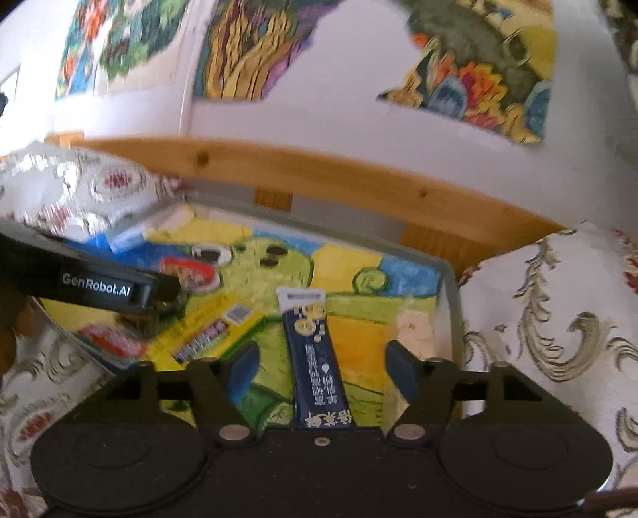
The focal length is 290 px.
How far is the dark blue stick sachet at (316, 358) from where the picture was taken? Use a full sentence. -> In this image, the depth of the dark blue stick sachet at (316, 358) is roughly 200 mm.
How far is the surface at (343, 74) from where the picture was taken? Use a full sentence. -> In this image, the depth of the surface at (343, 74) is roughly 339 mm.
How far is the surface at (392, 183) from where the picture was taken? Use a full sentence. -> In this image, the depth of the surface at (392, 183) is roughly 318 mm.
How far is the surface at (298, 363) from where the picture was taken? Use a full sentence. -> In this image, the depth of the surface at (298, 363) is roughly 196 mm.
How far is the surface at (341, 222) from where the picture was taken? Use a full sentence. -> In this image, the depth of the surface at (341, 222) is roughly 351 mm.
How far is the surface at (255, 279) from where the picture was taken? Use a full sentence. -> In this image, the depth of the surface at (255, 279) is roughly 289 mm.
